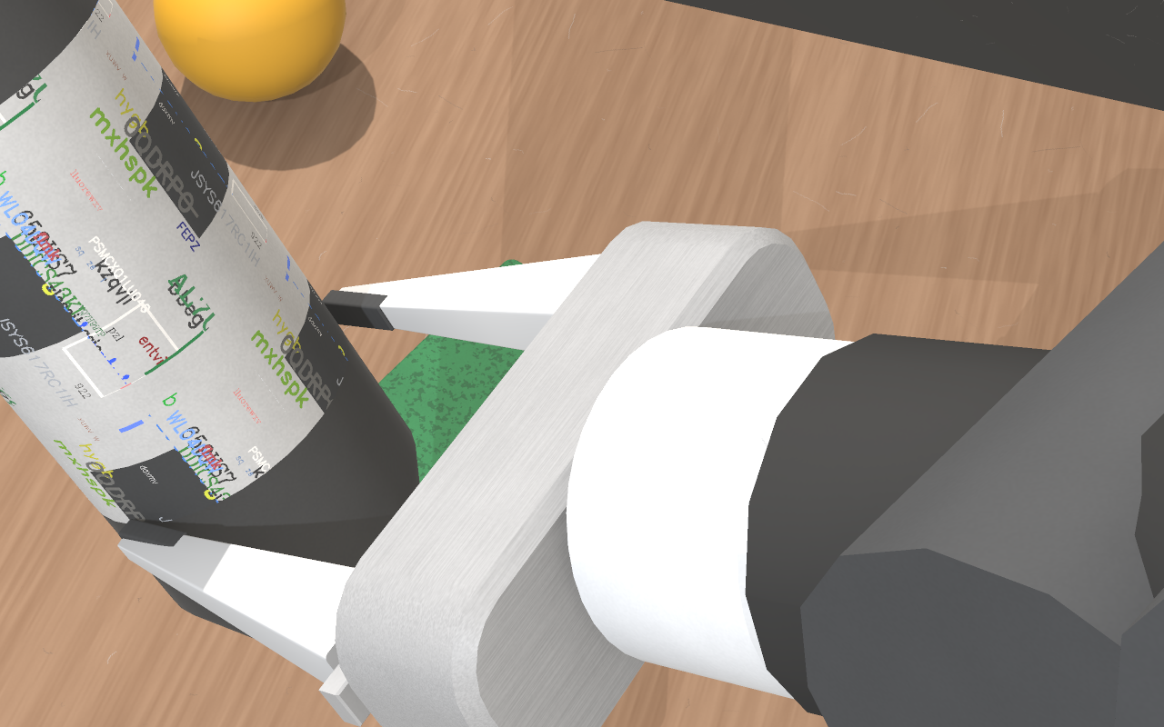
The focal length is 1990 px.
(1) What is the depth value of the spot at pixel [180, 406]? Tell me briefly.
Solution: 18.0 in from the camera.
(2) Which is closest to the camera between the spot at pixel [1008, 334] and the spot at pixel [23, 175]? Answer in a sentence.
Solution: That would be the spot at pixel [23, 175].
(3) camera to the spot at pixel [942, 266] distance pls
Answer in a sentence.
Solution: The spot at pixel [942, 266] sits about 31.7 in away.
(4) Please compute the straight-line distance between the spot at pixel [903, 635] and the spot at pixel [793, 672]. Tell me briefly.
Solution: Around 2.0 in.
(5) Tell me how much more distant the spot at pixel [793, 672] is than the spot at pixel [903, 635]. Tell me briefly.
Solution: by 1.8 in
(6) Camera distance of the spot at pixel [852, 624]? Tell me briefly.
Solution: Approximately 12.2 in.
